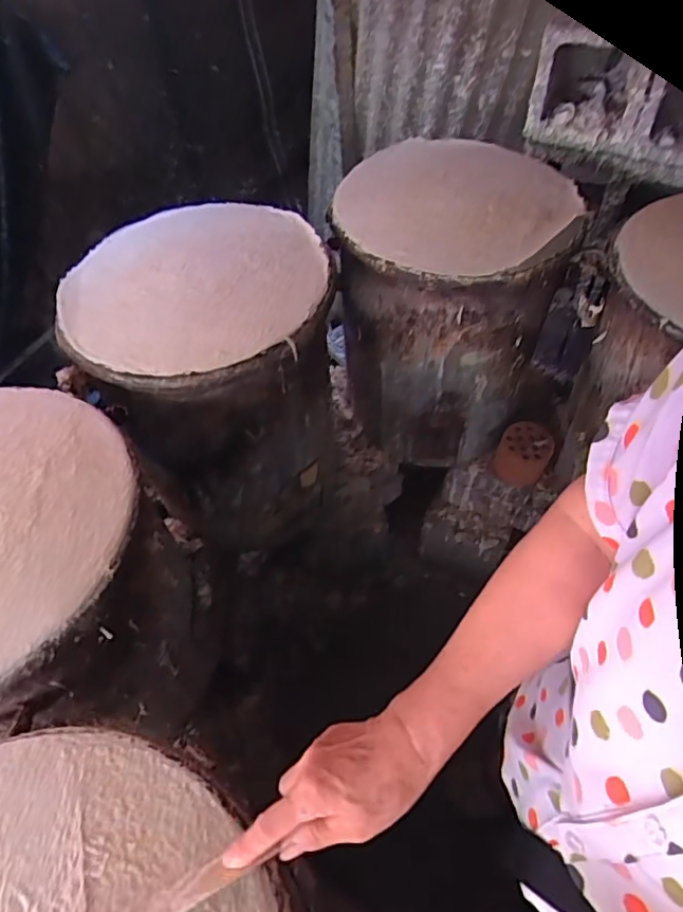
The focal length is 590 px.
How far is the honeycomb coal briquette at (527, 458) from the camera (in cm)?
117.3
